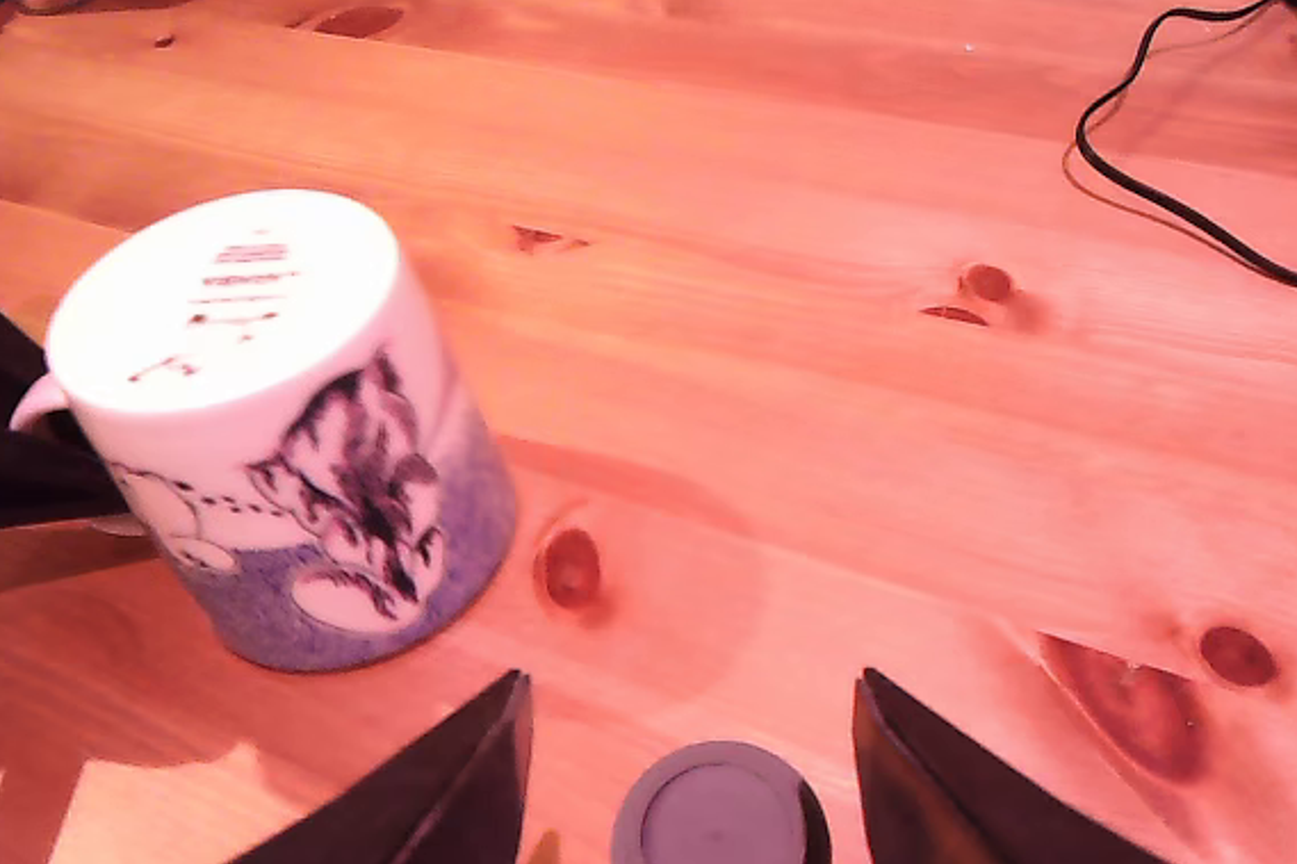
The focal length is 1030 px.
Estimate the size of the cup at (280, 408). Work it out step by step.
Actual span ≈ 11.3 cm
Endpoints: (118, 244), (471, 601)
Span in the image = √((471 − 118)² + (601 − 244)²) = 502 px
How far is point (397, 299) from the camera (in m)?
0.21
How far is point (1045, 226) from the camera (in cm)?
32.9
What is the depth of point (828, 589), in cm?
25.2
